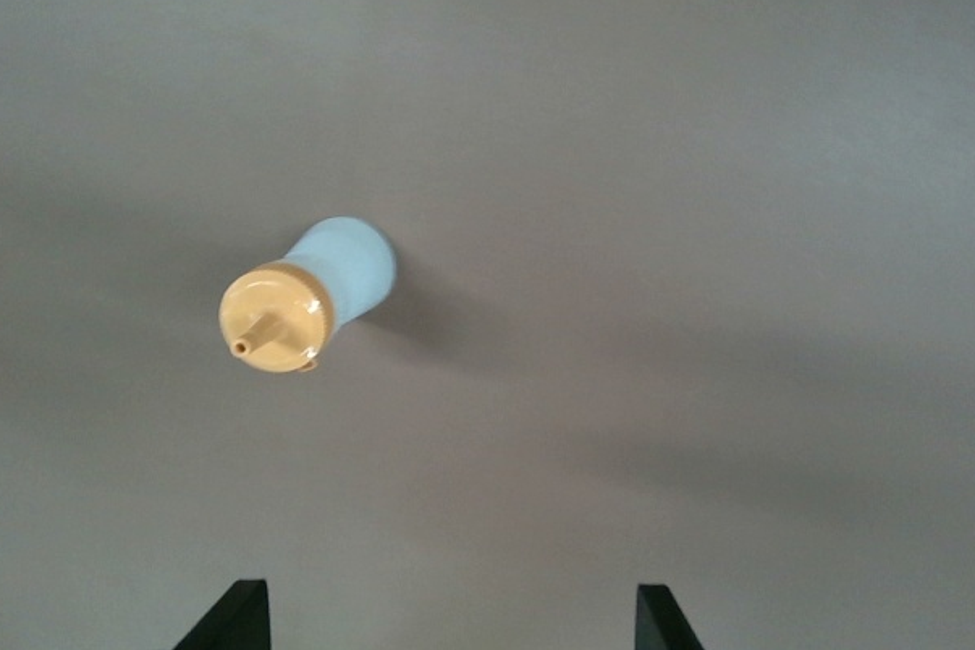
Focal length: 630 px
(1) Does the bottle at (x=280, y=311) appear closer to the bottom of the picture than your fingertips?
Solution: No.
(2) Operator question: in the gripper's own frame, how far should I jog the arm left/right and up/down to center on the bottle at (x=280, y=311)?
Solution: Left 9.5 cm / up 7.1 cm.
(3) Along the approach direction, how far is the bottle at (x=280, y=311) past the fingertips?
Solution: 15.3 cm.
